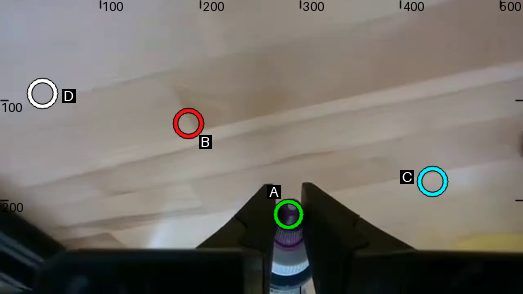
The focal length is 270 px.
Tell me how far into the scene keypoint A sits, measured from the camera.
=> Approximately 3.9 in.
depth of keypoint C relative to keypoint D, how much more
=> Approximately 3.1 in.
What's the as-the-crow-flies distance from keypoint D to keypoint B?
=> Approximately 3.7 in.
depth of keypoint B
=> Approximately 7.5 in.
